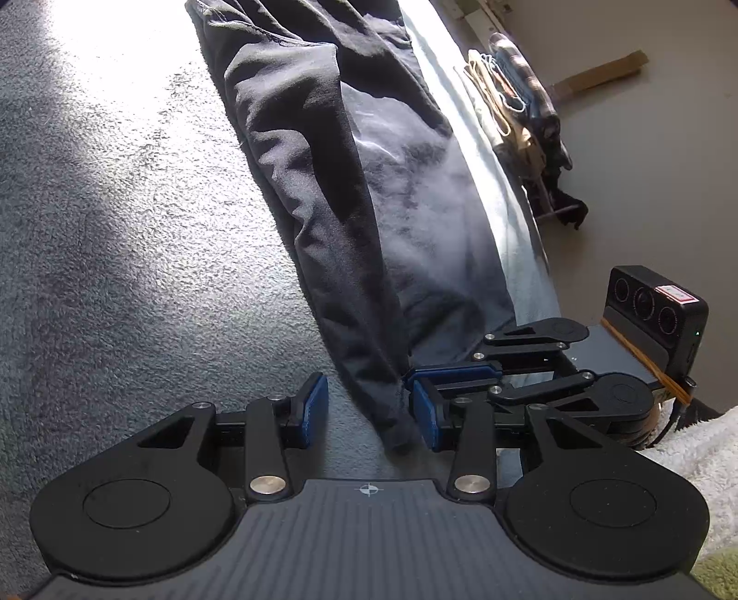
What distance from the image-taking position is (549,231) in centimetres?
155.7

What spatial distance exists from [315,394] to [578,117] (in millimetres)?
1901

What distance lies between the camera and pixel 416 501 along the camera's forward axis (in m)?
0.053

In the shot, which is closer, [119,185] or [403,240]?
[119,185]

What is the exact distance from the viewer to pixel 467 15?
1129 millimetres

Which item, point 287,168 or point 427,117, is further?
point 427,117

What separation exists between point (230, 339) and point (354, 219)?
8.4 cm

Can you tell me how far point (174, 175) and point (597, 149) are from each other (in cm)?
186.0

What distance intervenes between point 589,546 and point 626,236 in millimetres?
1833

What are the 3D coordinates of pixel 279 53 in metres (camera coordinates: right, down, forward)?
(-0.046, -0.125, 0.135)

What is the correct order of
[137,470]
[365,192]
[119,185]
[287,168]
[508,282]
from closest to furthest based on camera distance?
[137,470] < [119,185] < [287,168] < [365,192] < [508,282]

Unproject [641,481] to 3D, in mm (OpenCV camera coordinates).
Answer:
(55, 36, 47)

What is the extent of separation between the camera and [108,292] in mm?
88

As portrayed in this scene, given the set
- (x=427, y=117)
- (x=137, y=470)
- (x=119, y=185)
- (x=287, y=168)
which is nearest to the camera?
(x=137, y=470)

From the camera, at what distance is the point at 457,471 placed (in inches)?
2.53

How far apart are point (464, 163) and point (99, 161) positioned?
1.087 feet

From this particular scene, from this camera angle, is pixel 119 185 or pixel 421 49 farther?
pixel 421 49

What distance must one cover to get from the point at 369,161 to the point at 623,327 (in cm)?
21.4

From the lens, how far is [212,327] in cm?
11.8

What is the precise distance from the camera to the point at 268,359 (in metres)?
0.136

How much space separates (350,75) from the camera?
220 millimetres

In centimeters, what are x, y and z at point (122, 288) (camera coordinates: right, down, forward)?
(-8.2, -0.5, 9.2)

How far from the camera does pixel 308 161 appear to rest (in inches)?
5.90
